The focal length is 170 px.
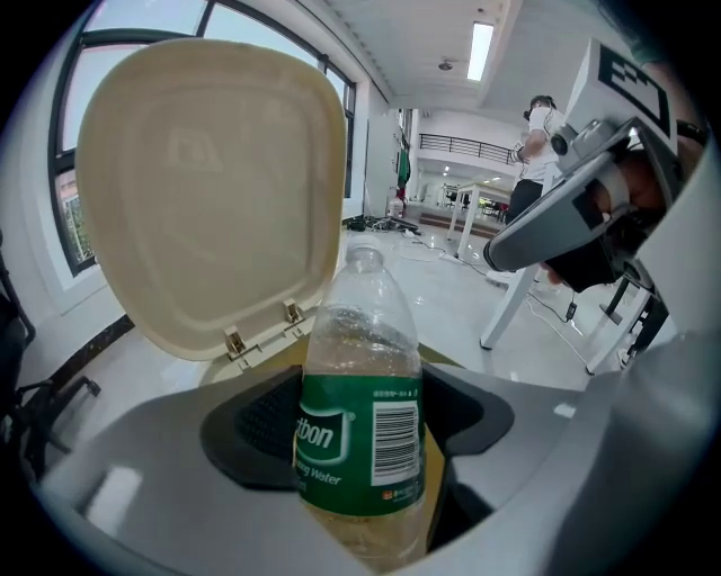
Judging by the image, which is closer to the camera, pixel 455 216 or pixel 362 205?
pixel 455 216

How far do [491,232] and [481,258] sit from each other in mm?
1696

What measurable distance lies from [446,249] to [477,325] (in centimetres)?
121.7

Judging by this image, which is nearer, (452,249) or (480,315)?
(480,315)

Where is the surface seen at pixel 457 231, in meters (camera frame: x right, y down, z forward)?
(1.789, -0.992, 2.732)

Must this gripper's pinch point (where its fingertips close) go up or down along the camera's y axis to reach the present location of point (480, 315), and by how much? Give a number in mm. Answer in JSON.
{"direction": "down", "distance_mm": 107}

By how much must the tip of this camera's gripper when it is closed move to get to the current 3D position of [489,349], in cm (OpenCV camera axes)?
(56.5, 22.4, 50.3)

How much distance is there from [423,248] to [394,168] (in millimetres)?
1811

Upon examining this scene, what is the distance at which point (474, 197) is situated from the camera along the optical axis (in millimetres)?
1160

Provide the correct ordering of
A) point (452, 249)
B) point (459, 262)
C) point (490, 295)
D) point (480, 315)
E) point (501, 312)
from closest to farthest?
point (501, 312) → point (480, 315) → point (490, 295) → point (459, 262) → point (452, 249)

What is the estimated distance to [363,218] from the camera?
2622mm

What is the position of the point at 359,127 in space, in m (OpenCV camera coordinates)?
(0.025, -2.540, 2.135)

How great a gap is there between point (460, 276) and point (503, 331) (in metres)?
0.704

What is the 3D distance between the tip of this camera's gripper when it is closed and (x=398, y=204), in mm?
2797

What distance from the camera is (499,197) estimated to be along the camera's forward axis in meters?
1.151

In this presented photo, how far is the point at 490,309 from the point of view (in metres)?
0.845

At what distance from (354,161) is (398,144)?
0.826 metres

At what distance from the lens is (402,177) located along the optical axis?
3447mm

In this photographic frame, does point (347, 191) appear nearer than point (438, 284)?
No

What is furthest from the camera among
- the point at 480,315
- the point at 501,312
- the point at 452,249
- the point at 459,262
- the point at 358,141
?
the point at 358,141

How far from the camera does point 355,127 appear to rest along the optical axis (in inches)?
85.00

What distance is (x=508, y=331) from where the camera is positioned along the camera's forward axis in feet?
2.301

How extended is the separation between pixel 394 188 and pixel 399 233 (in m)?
1.239

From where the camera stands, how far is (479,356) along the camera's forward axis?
1.933 ft

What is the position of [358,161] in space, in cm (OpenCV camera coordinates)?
(0.7, -204.5, 241.9)

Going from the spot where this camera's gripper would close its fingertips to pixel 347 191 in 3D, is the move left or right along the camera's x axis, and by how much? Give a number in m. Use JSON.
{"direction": "left", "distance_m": 0.196}

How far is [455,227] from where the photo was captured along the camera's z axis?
2.757m
